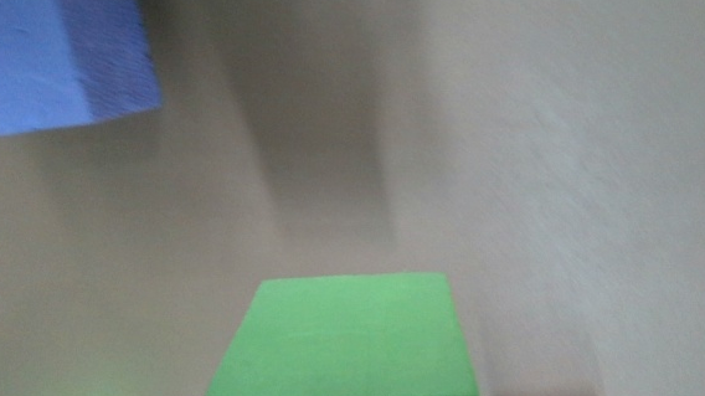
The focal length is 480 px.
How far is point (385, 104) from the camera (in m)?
0.253
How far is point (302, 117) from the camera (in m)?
0.261
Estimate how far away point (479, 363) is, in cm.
29.6
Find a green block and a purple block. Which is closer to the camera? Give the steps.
Green block: pixel (344, 387), depth ≈ 10.1 cm
Purple block: pixel (67, 62), depth ≈ 20.9 cm
Depths: 10.1 < 20.9
Answer: green block
